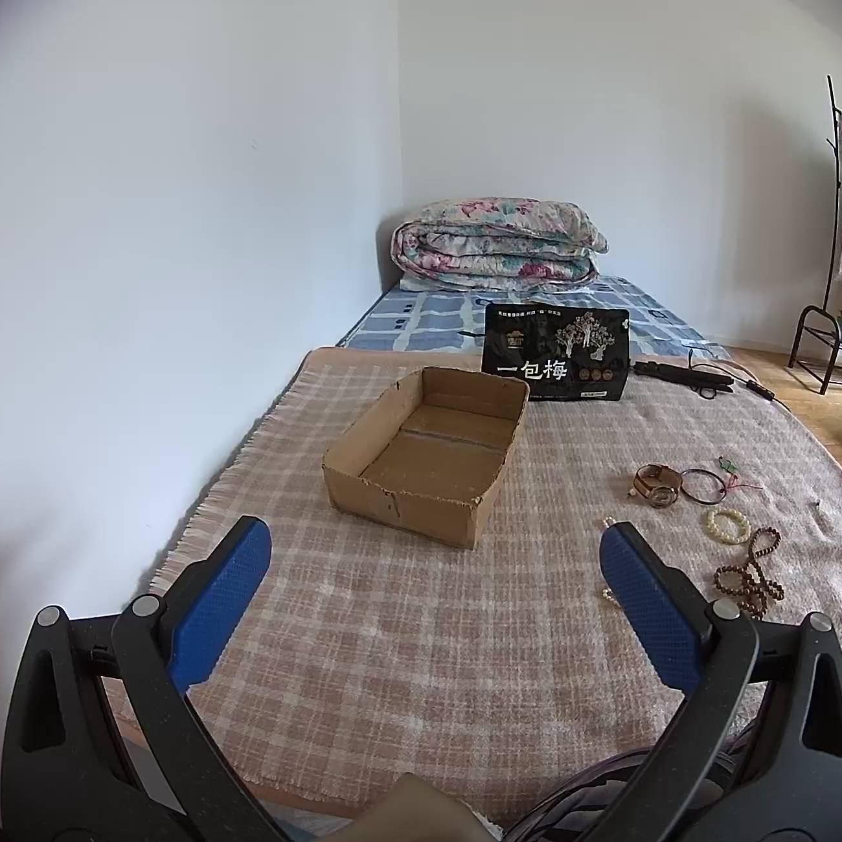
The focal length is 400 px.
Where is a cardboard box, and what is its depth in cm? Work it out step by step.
Location: (420, 463)
Edge pixels: (357, 420), (503, 469)
Size in the image = √((503 - 357)² + (469 - 420)²) = 154 px
True size ≈ 18.4 cm
Distance = focal length × true size / size in the image = 400 × 18.4 / 154 = 47.8 cm
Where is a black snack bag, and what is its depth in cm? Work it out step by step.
Location: (571, 352)
Edge pixels: (552, 399), (559, 306)
Size in the image = √((559 - 552)² + (399 - 306)²) = 93 px
True size ≈ 14.6 cm
Distance = focal length × true size / size in the image = 400 × 14.6 / 93 = 62.8 cm
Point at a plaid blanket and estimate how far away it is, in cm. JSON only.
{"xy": [485, 670], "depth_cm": 25.9}
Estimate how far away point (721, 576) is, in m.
0.297
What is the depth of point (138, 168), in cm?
27.2
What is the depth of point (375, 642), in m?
0.283
